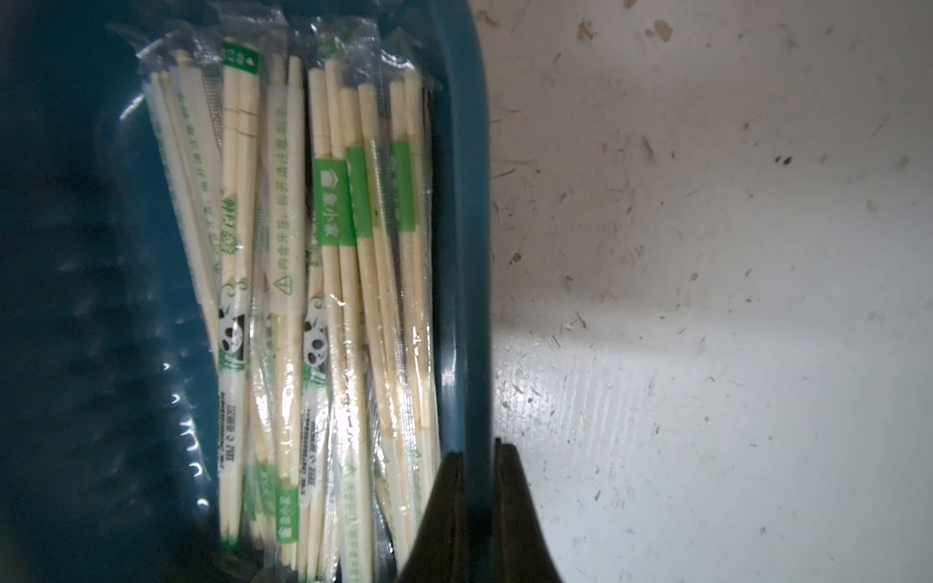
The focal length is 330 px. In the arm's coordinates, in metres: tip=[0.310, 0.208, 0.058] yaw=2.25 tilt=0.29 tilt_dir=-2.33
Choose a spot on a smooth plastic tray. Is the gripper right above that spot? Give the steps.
Smooth plastic tray: pixel (108, 426)
Where the gripper would land: (474, 472)
Offset right in the picture ≈ -0.152 m
Offset up in the picture ≈ -0.011 m (as if seen from straight overhead; perspective puts the point's pixel above the landing spot)
Picture right, in the arm's axes = (cos(yaw), sin(yaw)) = (cos(2.25), sin(2.25)) = (-0.628, 0.778)
Picture up, in the arm's axes = (-sin(yaw), cos(yaw)) = (-0.778, -0.628)
Move = offset right * picture right + offset up * picture up = -0.152 * (-0.628, 0.778) + (-0.011) * (-0.778, -0.628) = (0.104, -0.111) m
Target = tip + move = (0.310, 0.208) + (0.104, -0.111) = (0.414, 0.097) m
Length of the move = sqrt(0.104^2 + (-0.111)^2) = 0.152 m
Lined up (within 0.02 m)? 0.152 >= 0.02, so no
